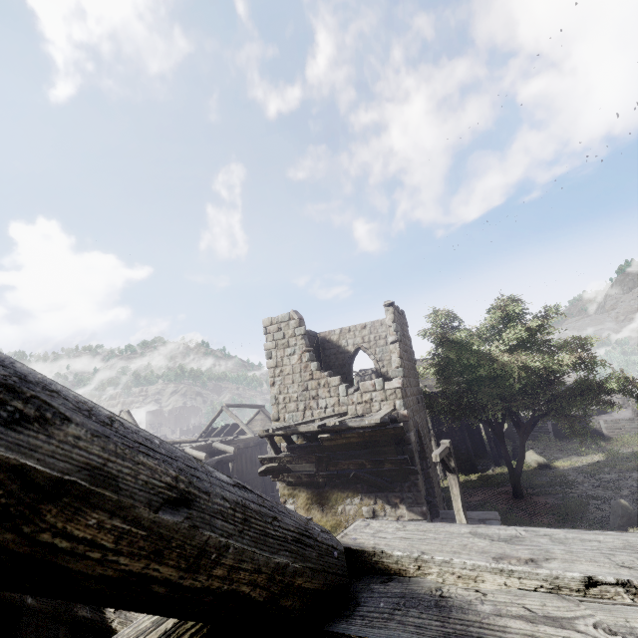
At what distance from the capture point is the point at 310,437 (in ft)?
39.0

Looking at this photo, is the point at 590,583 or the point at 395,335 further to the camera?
the point at 395,335

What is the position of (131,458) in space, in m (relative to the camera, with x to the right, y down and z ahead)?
(-0.49, 0.36, 0.84)

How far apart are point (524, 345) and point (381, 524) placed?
64.5ft

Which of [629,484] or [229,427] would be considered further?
[229,427]

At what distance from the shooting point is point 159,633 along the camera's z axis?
1083 millimetres

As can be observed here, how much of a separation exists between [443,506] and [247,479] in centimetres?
1602

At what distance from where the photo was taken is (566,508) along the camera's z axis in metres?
14.6

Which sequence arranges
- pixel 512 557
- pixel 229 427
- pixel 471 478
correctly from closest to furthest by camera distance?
pixel 512 557 < pixel 471 478 < pixel 229 427

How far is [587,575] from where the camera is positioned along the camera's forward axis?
3.73 ft

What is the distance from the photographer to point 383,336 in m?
18.8

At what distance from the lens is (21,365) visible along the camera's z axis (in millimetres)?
794

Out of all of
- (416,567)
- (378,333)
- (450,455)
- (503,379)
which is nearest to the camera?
(416,567)

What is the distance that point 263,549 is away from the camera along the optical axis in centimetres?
106

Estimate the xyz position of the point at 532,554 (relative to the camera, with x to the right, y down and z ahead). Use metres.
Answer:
(0.88, 0.97, 1.31)

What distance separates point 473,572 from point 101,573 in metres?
1.35

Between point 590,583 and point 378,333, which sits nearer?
point 590,583

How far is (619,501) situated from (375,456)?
10.1m

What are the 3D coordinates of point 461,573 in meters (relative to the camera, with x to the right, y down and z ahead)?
(0.59, 1.06, 1.33)

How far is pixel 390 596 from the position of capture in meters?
1.29

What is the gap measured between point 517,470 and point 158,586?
2203cm

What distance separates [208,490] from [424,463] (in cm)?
1529

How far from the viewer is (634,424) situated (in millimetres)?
30078
